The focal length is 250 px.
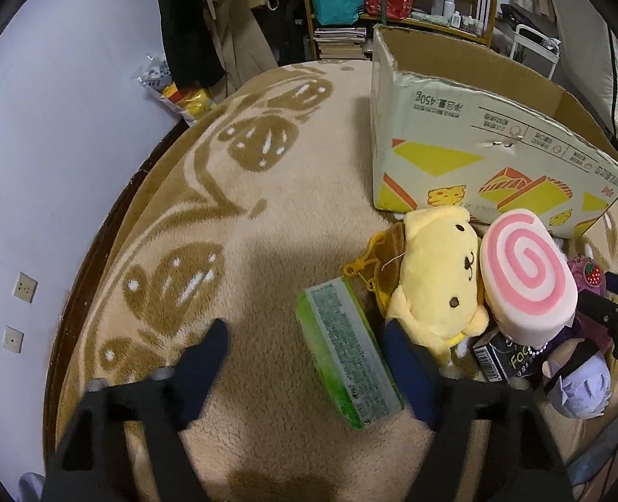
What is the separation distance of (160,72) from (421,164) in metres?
0.974

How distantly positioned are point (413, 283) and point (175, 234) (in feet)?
0.688

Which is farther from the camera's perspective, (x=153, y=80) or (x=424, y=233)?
(x=153, y=80)

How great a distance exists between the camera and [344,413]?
0.099 meters

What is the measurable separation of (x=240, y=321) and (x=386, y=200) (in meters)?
0.136

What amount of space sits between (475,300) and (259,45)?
1.005m

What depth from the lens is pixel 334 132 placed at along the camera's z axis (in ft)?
0.820

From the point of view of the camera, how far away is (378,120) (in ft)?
0.459

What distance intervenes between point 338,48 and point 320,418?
1053mm

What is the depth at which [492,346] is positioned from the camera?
4.84 inches

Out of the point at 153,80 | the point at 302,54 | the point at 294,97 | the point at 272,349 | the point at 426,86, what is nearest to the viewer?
the point at 426,86

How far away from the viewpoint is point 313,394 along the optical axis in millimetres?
142

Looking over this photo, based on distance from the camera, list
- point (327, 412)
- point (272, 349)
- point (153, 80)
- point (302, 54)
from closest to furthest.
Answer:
point (327, 412), point (272, 349), point (153, 80), point (302, 54)

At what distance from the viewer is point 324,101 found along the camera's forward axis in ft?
0.933

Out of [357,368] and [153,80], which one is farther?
[153,80]

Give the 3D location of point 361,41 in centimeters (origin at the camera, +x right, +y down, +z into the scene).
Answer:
(19.4, -77.2, 67.7)

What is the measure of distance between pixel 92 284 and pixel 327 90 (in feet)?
3.326

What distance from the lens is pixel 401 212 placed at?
7.41 inches

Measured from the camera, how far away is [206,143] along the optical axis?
28.9 centimetres

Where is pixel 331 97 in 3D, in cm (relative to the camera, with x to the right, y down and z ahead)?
(2.9, -20.1, 28.8)

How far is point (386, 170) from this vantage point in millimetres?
148

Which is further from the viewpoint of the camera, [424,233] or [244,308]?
[244,308]

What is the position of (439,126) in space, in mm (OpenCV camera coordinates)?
(69, -66, 109)
